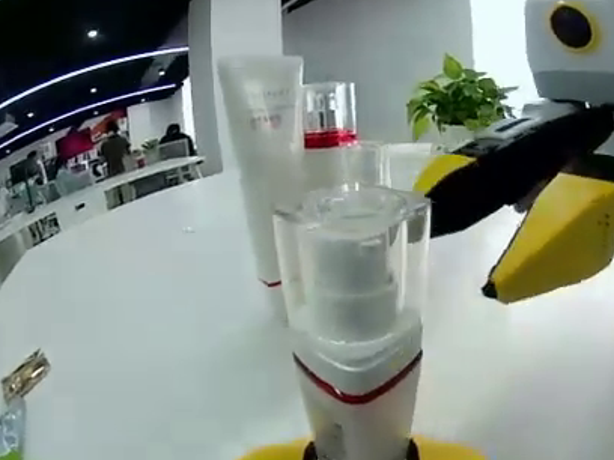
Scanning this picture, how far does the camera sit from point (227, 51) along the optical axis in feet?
8.062

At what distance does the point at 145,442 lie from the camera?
134 mm

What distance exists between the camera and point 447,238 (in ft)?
1.124

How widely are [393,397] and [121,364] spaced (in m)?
0.220

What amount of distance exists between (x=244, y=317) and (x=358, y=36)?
10.100ft

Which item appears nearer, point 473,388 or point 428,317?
point 473,388

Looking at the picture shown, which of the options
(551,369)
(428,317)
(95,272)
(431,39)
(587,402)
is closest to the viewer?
(587,402)

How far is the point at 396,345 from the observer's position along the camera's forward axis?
65 millimetres

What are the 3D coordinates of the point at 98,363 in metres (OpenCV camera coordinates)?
(-0.176, 0.095, 0.202)

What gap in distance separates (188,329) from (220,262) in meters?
0.119

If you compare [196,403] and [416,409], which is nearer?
[416,409]

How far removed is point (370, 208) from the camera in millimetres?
69

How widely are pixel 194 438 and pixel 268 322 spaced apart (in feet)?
0.351

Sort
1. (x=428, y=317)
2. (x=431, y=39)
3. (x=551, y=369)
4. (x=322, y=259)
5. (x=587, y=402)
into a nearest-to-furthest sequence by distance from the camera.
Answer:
(x=322, y=259) → (x=587, y=402) → (x=551, y=369) → (x=428, y=317) → (x=431, y=39)

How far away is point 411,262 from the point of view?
6.5cm

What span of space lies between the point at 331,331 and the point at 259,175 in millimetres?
157

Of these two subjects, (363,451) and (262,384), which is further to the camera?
(262,384)

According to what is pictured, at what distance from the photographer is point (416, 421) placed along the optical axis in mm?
133

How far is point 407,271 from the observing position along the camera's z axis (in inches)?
2.54

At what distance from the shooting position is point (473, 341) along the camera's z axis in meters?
0.180

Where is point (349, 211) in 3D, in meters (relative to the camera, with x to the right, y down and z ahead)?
(0.009, -0.004, 0.069)

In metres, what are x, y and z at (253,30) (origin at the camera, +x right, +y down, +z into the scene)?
(-0.557, -1.879, 2.518)

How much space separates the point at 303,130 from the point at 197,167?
8.921ft
